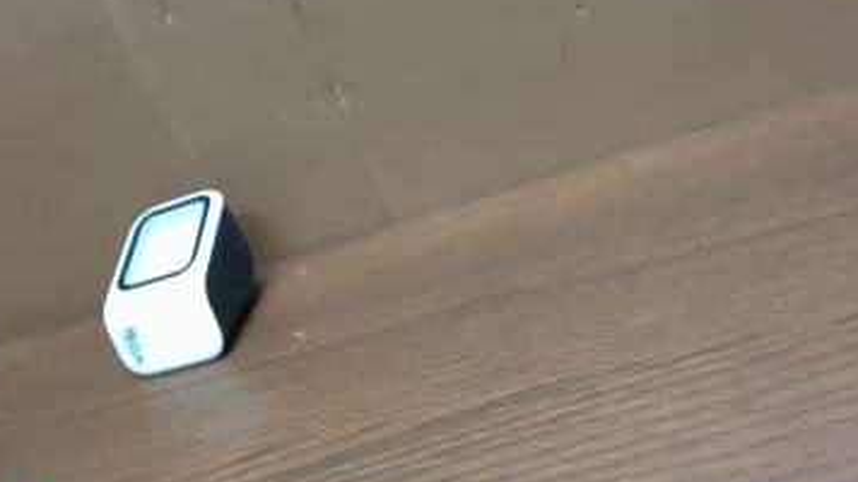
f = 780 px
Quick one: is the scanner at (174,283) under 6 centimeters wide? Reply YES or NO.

NO

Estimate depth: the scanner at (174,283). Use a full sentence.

Along the camera's viewing axis, the scanner at (174,283) is 56.2 centimeters out.

